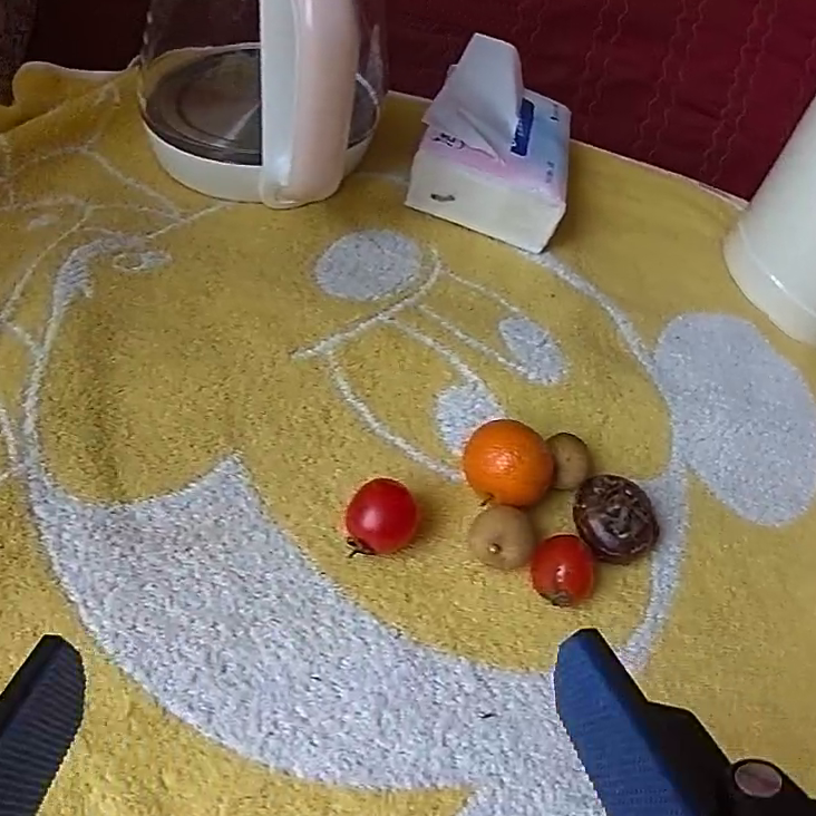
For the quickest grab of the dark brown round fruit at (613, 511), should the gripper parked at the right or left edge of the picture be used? Right
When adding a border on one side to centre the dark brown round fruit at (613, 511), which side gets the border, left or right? Right
